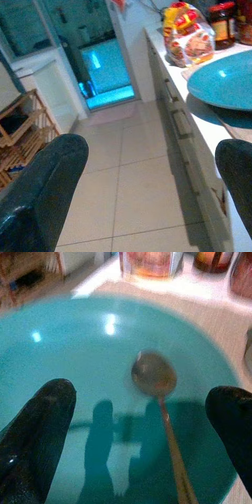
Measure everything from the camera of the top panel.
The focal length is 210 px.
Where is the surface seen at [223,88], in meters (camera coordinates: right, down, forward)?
(0.154, -0.060, 0.331)

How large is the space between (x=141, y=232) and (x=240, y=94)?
2.676 ft

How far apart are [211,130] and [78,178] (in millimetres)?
210

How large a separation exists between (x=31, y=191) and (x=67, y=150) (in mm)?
23

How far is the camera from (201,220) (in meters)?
0.898

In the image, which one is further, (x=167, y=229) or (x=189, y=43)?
(x=167, y=229)

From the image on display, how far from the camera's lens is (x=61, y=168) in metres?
0.074

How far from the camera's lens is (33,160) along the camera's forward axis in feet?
0.242

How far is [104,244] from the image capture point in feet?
3.081

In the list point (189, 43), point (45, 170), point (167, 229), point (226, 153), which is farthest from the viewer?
point (167, 229)

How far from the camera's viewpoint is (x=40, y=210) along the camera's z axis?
6.2cm

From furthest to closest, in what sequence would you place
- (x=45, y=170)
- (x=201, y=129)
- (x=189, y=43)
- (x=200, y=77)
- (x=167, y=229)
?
(x=167, y=229)
(x=189, y=43)
(x=200, y=77)
(x=201, y=129)
(x=45, y=170)

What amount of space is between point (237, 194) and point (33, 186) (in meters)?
0.074

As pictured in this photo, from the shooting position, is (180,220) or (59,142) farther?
(180,220)

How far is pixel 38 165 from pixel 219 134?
225 mm

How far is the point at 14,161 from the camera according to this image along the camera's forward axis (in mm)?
1358

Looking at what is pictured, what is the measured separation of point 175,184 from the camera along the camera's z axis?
109.5 cm

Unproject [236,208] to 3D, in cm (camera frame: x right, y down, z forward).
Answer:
(4.5, 3.4, 8.6)

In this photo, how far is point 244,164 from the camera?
77mm

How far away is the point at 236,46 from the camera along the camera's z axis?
0.534 meters

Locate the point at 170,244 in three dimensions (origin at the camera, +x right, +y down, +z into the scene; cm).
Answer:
(18.0, 47.7, 85.5)

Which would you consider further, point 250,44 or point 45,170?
point 250,44
